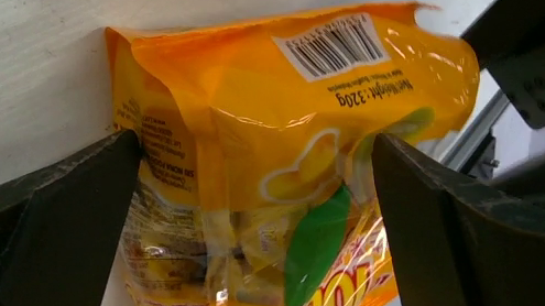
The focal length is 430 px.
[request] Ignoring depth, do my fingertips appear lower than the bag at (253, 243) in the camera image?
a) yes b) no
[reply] b
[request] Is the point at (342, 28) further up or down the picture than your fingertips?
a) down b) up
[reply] b
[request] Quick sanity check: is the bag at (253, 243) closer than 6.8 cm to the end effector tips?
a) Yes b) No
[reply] a
